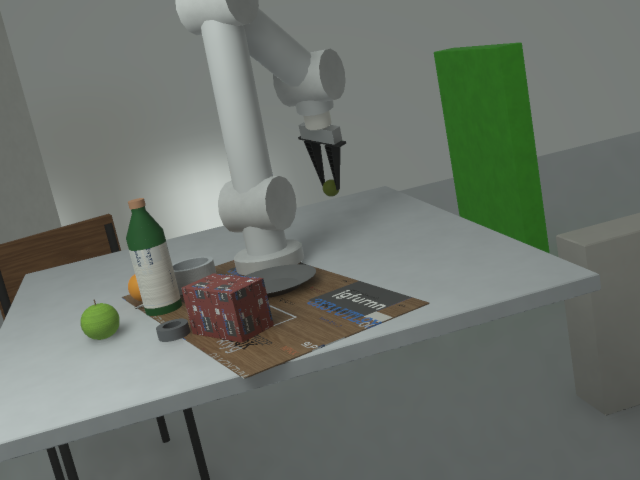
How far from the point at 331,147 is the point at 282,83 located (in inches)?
7.03

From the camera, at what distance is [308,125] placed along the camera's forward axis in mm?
1785

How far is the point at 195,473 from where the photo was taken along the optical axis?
264.3cm

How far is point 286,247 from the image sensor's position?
164.5cm

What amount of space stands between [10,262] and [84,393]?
1529mm

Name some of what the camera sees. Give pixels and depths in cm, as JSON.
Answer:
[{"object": "plate", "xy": [284, 278], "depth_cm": 154.4}]

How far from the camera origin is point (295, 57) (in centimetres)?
166.1

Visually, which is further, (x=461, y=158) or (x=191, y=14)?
(x=461, y=158)

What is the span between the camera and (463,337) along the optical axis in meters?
3.29

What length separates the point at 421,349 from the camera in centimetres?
325.4

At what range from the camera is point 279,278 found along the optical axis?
1550mm

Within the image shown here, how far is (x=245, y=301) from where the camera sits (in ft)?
4.14

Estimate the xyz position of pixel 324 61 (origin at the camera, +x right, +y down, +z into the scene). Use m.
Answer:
(0.009, -0.375, 1.695)

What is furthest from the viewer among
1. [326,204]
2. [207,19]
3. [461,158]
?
[461,158]

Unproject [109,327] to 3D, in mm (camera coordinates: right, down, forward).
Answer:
(-365, 152, 1401)

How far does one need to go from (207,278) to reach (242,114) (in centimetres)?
37.2

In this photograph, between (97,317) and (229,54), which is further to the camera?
(229,54)

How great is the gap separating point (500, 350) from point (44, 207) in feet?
15.15
